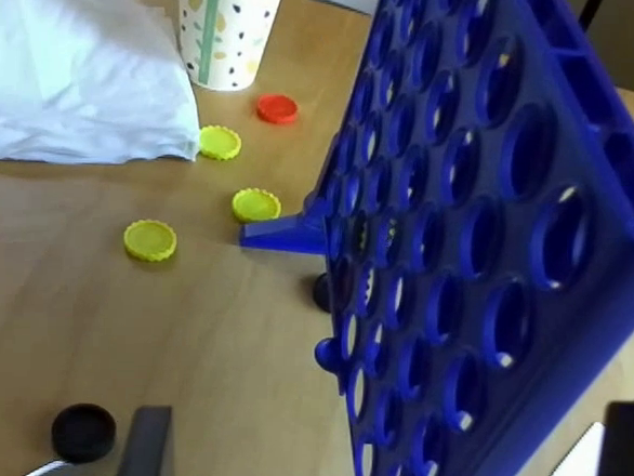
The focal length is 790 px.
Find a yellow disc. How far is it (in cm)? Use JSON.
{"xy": [148, 238], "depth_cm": 49.2}
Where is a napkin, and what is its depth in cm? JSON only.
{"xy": [71, 84], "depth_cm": 57.5}
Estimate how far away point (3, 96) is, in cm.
55.0
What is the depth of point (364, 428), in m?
0.342
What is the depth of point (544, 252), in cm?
20.4
